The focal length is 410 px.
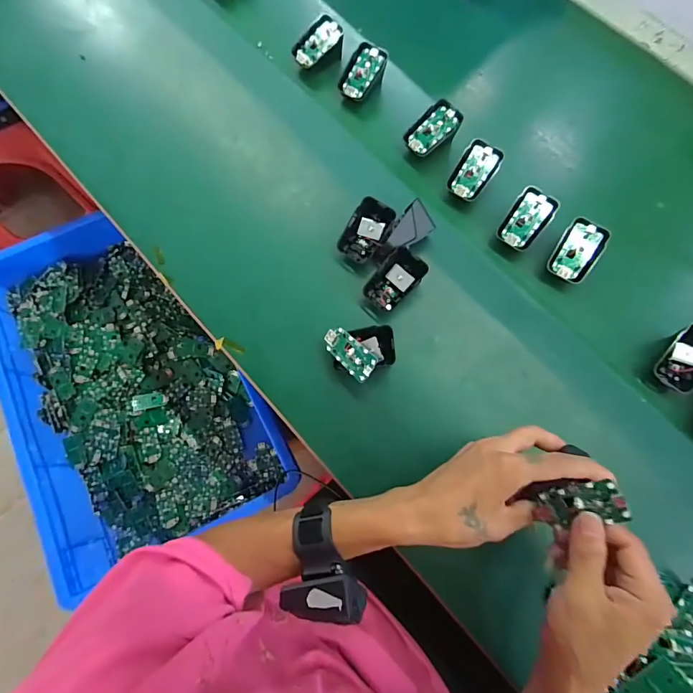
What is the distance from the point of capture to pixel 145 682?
0.20 meters

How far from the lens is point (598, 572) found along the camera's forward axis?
0.980 ft

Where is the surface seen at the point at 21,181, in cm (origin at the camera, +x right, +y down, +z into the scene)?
(-107.2, -54.5, 135.5)

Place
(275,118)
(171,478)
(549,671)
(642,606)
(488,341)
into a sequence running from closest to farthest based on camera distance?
(642,606), (549,671), (488,341), (275,118), (171,478)

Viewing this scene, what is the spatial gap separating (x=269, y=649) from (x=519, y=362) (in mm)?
387

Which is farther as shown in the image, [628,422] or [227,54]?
[227,54]

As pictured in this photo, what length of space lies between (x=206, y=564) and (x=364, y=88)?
565mm

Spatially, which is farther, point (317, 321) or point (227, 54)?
point (227, 54)

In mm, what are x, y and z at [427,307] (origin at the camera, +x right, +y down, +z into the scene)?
(92, -45, 471)

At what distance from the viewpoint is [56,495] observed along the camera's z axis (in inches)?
26.79

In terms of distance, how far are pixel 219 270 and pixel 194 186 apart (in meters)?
0.12

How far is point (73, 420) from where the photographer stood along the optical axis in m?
0.76

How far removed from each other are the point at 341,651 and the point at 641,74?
36.41 inches

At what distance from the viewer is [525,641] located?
0.39 m

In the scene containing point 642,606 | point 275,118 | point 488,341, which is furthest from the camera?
point 275,118

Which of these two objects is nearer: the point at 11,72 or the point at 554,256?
the point at 554,256

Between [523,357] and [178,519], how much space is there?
2.111 feet

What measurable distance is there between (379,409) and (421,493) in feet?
0.41

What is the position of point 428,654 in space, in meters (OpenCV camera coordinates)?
(0.096, 0.360, 0.481)

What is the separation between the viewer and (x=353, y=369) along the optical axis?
1.389ft

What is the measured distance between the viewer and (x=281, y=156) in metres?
0.54

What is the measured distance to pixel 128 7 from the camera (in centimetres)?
60.3

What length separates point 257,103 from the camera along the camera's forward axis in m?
0.56
